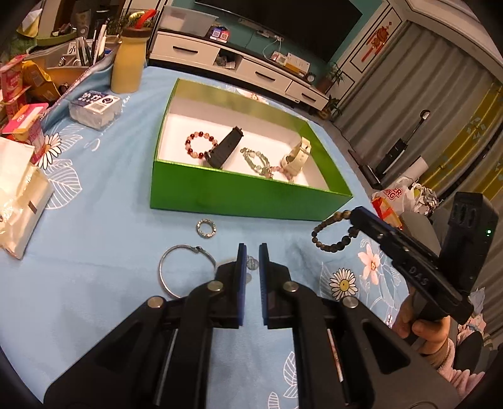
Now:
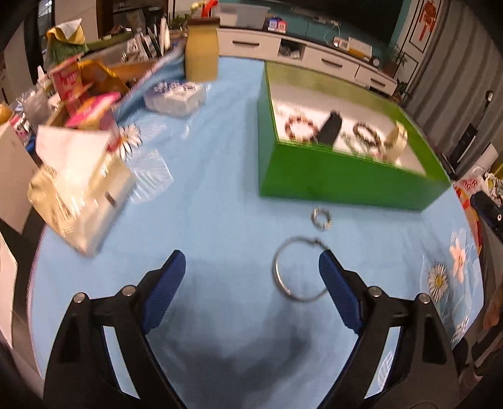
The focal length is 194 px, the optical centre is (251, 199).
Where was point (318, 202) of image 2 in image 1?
[206, 214]
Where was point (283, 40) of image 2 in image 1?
[222, 50]
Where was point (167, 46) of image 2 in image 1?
[100, 53]
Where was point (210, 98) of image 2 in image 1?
[126, 110]
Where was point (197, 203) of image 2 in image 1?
[98, 213]
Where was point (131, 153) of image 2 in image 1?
[51, 162]
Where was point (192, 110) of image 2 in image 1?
[107, 122]
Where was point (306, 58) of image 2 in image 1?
[241, 69]
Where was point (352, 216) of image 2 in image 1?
[239, 227]
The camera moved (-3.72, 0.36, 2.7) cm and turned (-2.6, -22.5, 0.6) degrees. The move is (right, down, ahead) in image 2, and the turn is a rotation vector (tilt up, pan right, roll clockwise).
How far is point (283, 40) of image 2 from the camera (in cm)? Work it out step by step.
Match in image 1: (222, 50)
Lens distortion: too large to triangulate
Depth by eye ≈ 129.6 cm
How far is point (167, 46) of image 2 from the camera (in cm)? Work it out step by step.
Match in image 1: (100, 53)
Lens distortion: too large to triangulate
Depth by eye ≈ 26.2 cm
